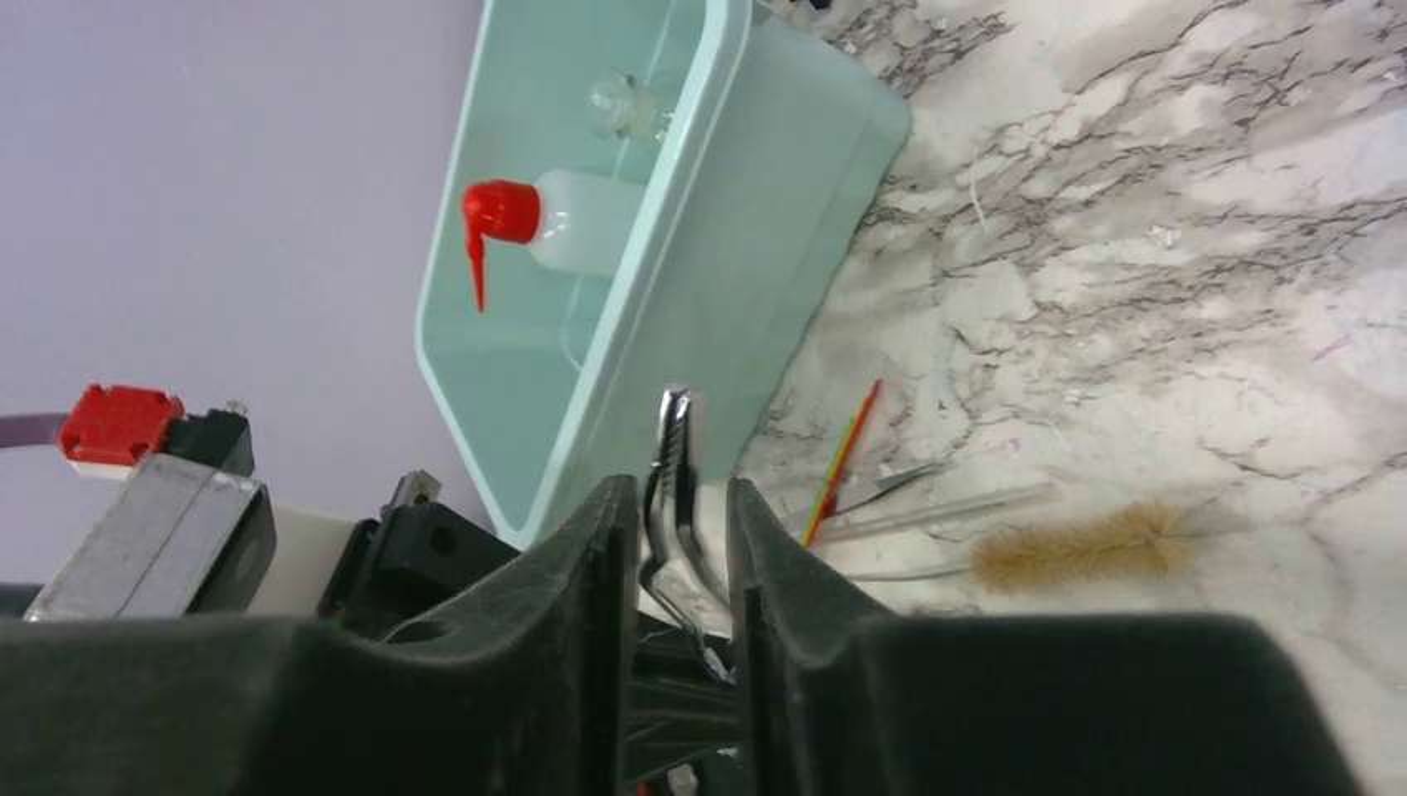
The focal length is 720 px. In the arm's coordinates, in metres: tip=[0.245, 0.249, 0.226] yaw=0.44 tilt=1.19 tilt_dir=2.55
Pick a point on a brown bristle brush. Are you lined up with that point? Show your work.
Brown bristle brush: at (1125, 546)
Spot straight below the gripper: (1122, 462)
Offset right in the picture ~ 0.000 m
Offset up in the picture ~ -0.032 m
Picture right, in the arm's axes = (cos(yaw), sin(yaw)) = (cos(0.44), sin(0.44)) = (0.905, 0.426)
Picture up, in the arm's axes = (-sin(yaw), cos(yaw)) = (-0.426, 0.905)
Move = offset right * picture right + offset up * picture up = 0.000 * (0.905, 0.426) + (-0.032) * (-0.426, 0.905) = (0.014, -0.029) m
Goal = tip + move = (0.245, 0.249) + (0.014, -0.029) = (0.259, 0.220) m
Distance to move = sqrt(0.014**2 + (-0.029)**2) = 0.032 m
Lined up (within 0.02 m)? 0.032 >= 0.02, so no
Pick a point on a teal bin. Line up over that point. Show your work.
Teal bin: at (550, 368)
Spot straight below the gripper: (1122, 462)
Offset right in the picture ~ -0.347 m
Offset up in the picture ~ 0.062 m
Picture right, in the arm's axes = (cos(yaw), sin(yaw)) = (cos(0.44), sin(0.44)) = (0.905, 0.426)
Picture up, in the arm's axes = (-sin(yaw), cos(yaw)) = (-0.426, 0.905)
Move = offset right * picture right + offset up * picture up = -0.347 * (0.905, 0.426) + 0.062 * (-0.426, 0.905) = (-0.340, -0.092) m
Goal = tip + move = (0.245, 0.249) + (-0.340, -0.092) = (-0.095, 0.157) m
Distance to move = sqrt((-0.340)**2 + (-0.092)**2) = 0.352 m
Lined up to begin with (within 0.02 m)? 0.352 >= 0.02, so no
